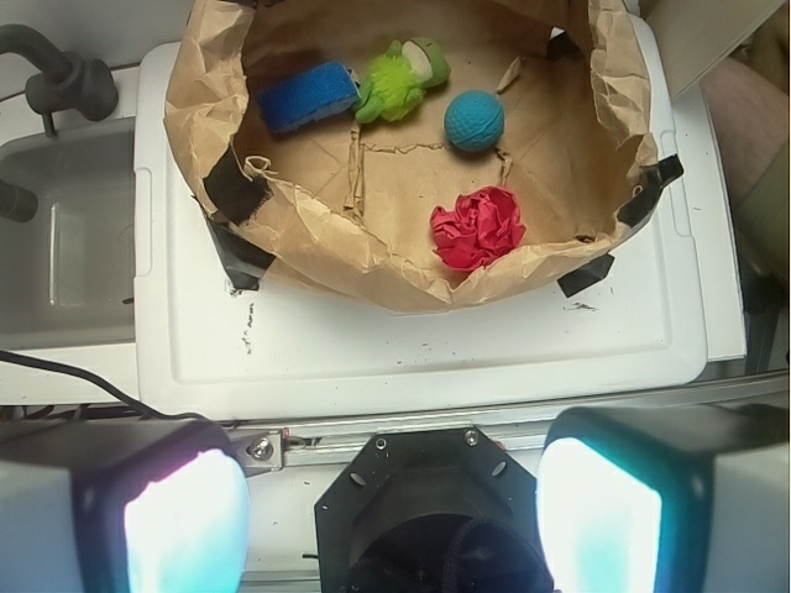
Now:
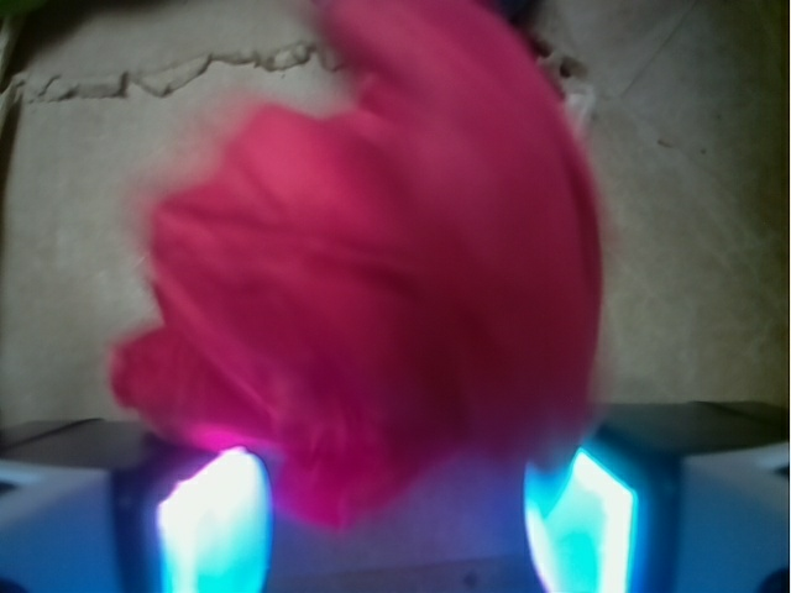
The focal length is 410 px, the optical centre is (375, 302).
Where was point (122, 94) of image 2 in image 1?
[394, 151]
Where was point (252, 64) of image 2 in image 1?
[428, 147]
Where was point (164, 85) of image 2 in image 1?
[406, 150]
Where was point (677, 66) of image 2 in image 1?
[535, 152]
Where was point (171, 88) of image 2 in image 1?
[407, 151]
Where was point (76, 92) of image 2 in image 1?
[381, 149]
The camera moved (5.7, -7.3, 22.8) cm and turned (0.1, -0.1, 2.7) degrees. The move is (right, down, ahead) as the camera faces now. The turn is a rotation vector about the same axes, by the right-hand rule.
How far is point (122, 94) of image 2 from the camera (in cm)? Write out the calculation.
Same point in image 1: (394, 151)
Lens distortion: too large to triangulate
Estimated depth ≈ 7.3 cm
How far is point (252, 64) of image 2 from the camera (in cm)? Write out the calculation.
Same point in image 1: (428, 147)
Lens distortion: too large to triangulate
Estimated depth ≈ 7.4 cm
